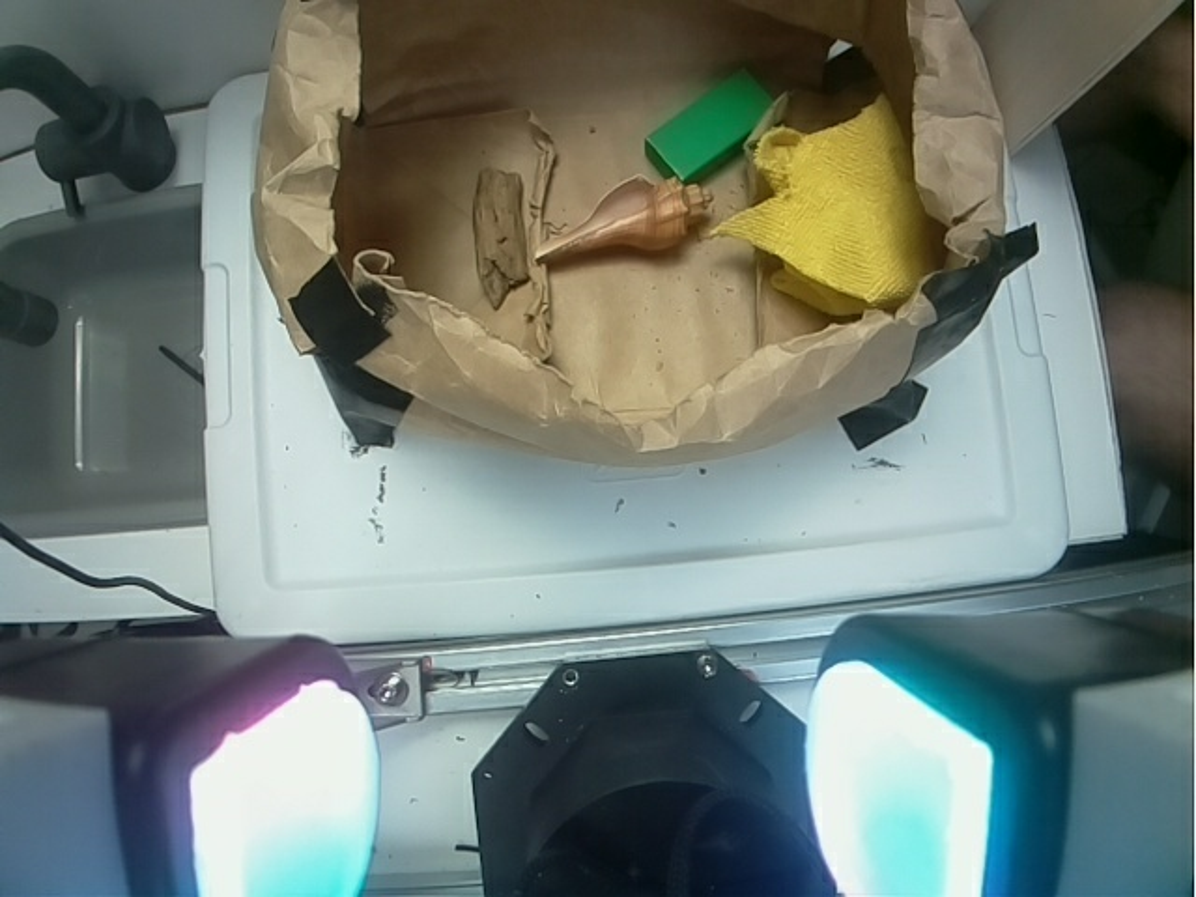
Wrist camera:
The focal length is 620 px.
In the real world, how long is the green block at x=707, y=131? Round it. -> 6 cm.
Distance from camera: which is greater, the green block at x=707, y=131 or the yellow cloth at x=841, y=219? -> The green block.
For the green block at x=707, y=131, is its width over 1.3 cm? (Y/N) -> Y.
